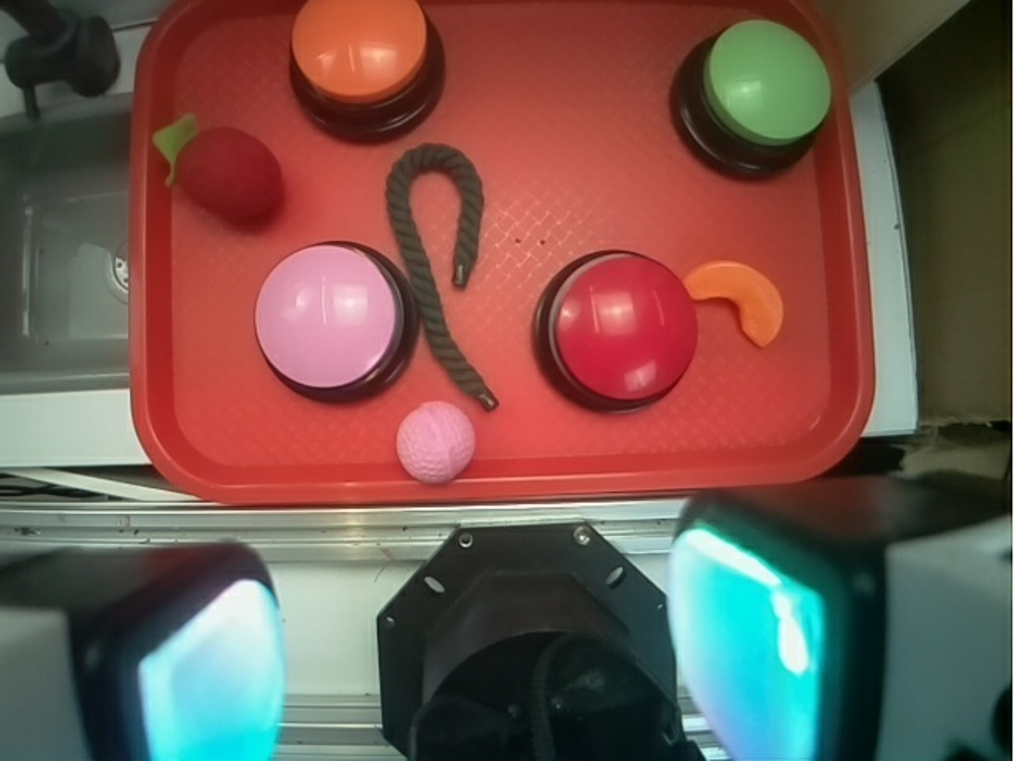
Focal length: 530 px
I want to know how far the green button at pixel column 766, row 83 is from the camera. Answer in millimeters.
About 258 mm from the camera.
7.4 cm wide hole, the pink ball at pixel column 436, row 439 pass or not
Yep.
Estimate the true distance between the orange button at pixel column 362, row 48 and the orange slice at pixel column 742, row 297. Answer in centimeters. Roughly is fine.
They're about 24 cm apart.
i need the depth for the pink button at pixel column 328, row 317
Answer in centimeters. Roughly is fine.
Close to 26 cm.
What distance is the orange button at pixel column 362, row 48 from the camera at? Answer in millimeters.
About 254 mm.
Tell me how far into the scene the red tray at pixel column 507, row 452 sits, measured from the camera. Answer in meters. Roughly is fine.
0.29 m, roughly.
